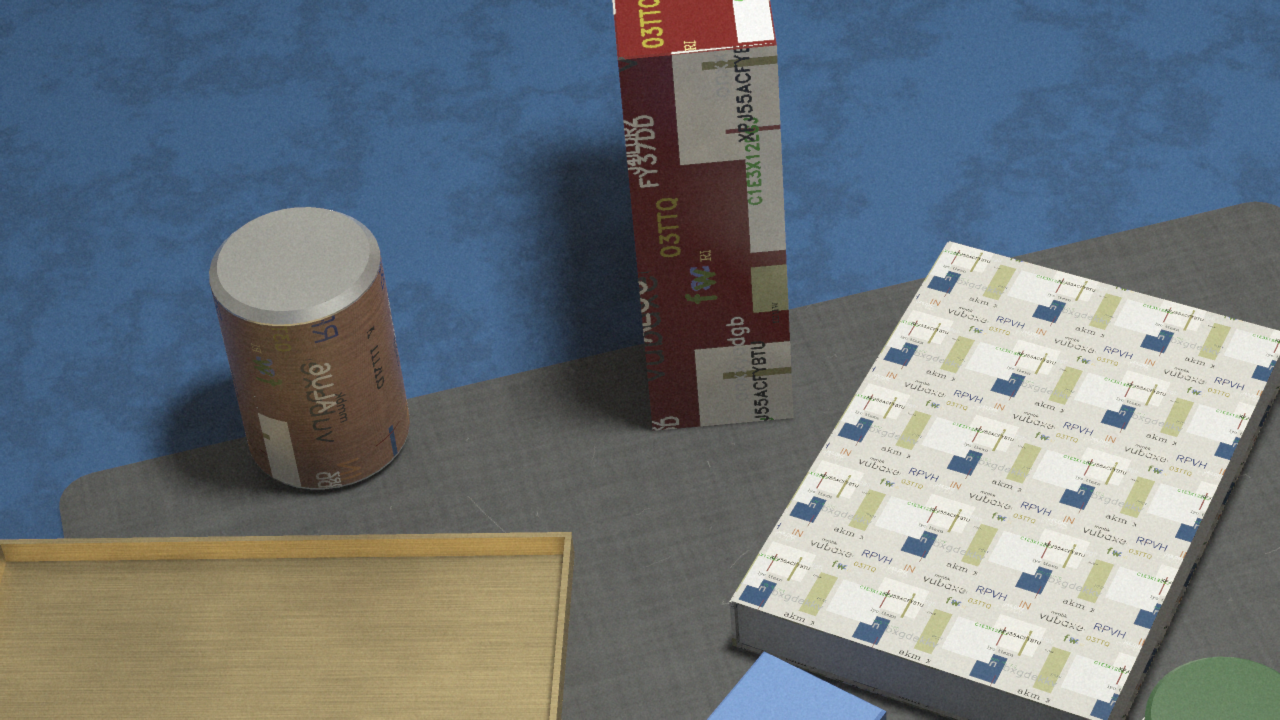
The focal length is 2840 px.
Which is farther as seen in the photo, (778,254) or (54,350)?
(54,350)

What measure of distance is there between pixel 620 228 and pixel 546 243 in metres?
0.037

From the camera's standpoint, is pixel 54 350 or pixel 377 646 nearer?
pixel 377 646

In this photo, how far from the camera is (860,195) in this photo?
1391 millimetres

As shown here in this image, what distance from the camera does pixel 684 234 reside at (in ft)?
3.945

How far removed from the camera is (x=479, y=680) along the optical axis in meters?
1.184

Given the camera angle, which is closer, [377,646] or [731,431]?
[377,646]

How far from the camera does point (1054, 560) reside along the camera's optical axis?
1175 millimetres

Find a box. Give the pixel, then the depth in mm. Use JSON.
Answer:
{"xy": [707, 207], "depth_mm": 1193}

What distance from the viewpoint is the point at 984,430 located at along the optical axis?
4.038 ft

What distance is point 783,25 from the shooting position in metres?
1.492

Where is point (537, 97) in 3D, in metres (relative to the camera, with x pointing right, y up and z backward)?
(-0.053, 0.135, -1.463)

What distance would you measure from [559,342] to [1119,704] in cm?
33.4

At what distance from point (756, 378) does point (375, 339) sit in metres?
0.171

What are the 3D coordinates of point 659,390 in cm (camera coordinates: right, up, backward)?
(0.9, -1.4, -126.6)

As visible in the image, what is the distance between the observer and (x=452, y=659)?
1193 mm

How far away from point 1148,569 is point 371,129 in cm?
49.3

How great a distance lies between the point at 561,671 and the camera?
3.854 ft
